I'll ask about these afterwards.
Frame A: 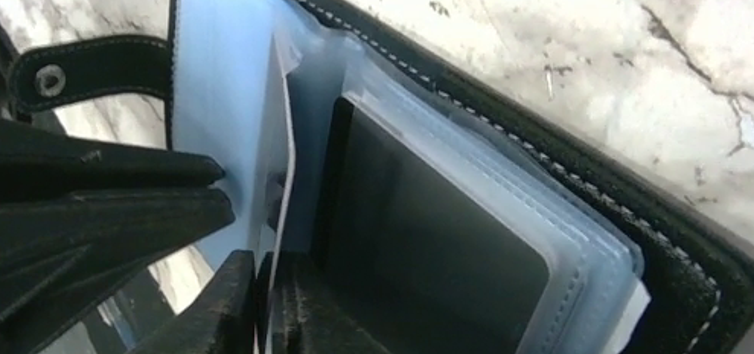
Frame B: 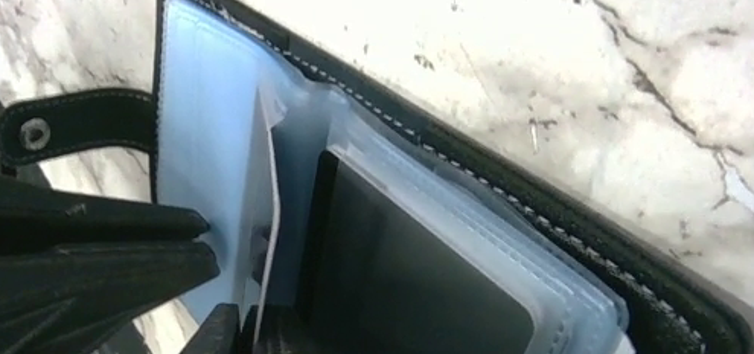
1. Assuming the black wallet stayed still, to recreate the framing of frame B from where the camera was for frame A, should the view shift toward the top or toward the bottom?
Toward the top.
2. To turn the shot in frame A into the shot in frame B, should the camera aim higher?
Yes.
